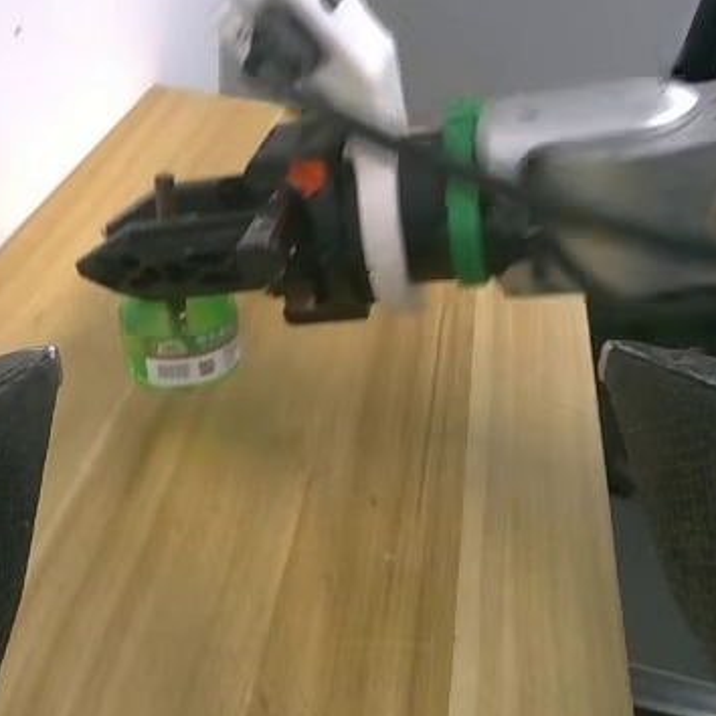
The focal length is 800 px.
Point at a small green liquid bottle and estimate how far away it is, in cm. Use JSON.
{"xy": [176, 338], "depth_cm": 27.3}
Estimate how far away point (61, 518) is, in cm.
27.2
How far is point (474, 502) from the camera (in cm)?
29.2
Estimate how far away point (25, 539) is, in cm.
8.8
